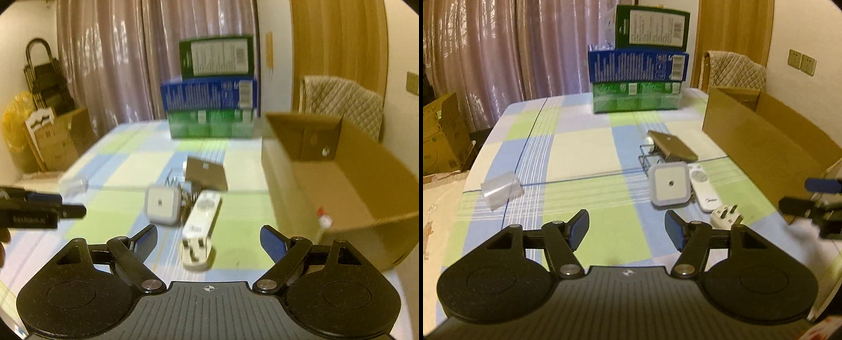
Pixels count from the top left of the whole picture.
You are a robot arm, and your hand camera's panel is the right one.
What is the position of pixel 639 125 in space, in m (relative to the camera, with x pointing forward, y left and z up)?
(0.509, -0.030, 0.107)

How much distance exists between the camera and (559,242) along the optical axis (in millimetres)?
78

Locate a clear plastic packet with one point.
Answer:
(500, 190)

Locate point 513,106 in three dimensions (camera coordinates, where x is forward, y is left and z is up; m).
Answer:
(0.612, 0.428, 0.220)

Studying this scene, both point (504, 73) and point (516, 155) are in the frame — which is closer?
point (516, 155)

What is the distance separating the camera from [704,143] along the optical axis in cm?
45.2

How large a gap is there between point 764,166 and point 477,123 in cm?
192.4

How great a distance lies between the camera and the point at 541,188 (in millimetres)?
329

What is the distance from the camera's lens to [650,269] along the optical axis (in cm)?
6.1

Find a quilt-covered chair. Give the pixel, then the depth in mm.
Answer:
(734, 71), 709 mm

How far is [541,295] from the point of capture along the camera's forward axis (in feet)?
0.146

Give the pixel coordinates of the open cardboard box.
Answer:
(763,136)

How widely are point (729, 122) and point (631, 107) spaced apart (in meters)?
0.283

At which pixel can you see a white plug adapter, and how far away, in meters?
[725, 216], 0.265 meters

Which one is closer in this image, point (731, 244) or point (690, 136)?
point (731, 244)

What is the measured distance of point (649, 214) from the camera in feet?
0.969

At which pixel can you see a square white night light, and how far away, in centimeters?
(670, 183), 29.8 centimeters

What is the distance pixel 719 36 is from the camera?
2.100 feet

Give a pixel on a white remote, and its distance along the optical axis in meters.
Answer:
(705, 188), 0.318 meters

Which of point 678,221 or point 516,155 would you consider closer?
point 678,221

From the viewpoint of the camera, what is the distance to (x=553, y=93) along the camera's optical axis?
138.6 cm

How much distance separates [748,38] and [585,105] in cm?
83.9

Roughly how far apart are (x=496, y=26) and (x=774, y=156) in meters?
1.696
